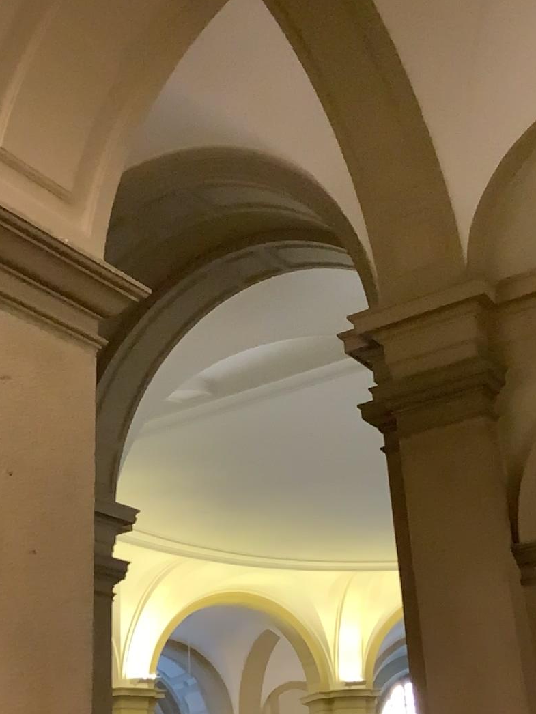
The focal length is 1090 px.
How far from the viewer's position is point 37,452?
2.62 meters

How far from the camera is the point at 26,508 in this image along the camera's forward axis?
2.53m

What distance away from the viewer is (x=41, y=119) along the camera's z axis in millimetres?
2862

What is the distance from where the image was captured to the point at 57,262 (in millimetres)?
2822

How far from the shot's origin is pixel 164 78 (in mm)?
3142

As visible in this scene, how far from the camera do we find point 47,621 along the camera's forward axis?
2.47m

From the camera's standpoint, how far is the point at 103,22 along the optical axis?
9.58ft

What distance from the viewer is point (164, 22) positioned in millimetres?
3040
